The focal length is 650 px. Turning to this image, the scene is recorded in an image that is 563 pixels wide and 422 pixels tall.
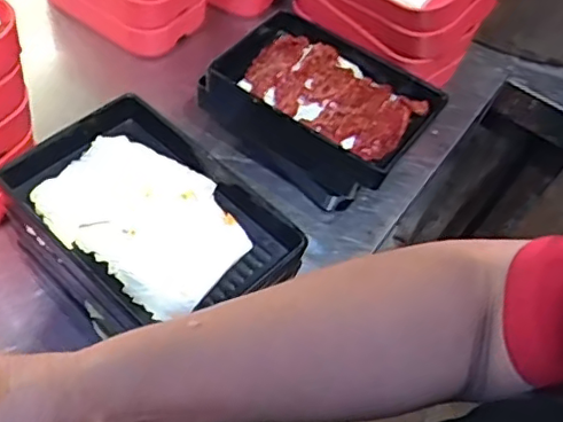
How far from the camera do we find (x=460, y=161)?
0.91 m

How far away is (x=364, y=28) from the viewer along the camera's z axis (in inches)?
26.41

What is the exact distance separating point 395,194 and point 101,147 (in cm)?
30.5

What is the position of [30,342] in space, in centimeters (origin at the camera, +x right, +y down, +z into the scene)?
(-21.1, 11.0, 51.8)

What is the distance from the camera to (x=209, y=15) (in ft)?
2.45

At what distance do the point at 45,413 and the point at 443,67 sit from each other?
0.56 metres

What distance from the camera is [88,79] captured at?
70.3 centimetres

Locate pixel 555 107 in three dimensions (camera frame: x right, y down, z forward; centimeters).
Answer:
(30.6, -11.6, 78.9)

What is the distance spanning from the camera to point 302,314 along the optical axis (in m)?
0.32

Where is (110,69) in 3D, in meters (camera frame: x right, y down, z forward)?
(-0.188, -0.156, 0.702)

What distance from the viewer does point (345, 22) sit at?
2.253 feet

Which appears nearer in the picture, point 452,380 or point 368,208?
point 452,380

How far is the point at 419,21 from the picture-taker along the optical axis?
0.63m

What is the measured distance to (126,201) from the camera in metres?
0.43

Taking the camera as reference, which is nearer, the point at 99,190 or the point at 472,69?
the point at 99,190

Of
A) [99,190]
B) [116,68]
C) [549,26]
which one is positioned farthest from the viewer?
[549,26]

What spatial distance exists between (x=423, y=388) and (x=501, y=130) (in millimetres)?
572

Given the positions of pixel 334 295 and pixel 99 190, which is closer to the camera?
pixel 334 295

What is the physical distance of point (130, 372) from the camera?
11.36 inches

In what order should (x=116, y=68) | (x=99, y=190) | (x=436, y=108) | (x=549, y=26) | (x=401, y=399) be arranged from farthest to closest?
(x=549, y=26) > (x=116, y=68) > (x=436, y=108) > (x=99, y=190) > (x=401, y=399)

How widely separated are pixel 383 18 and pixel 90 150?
327mm

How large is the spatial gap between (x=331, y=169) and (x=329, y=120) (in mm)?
43

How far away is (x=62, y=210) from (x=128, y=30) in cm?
31.6
